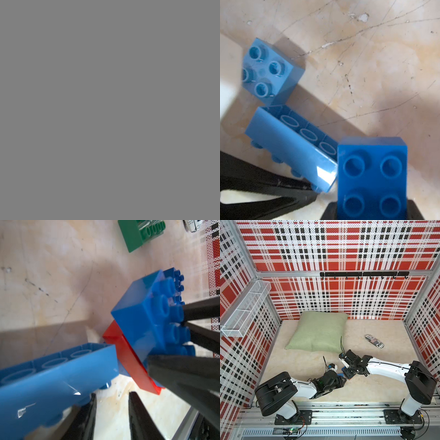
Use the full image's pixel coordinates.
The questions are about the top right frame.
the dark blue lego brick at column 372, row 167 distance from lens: 3.2 inches
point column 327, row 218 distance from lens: 3.2 inches
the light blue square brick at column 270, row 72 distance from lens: 5.2 inches
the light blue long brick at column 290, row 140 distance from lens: 4.7 inches
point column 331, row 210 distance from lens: 3.4 inches
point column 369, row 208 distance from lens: 3.2 inches
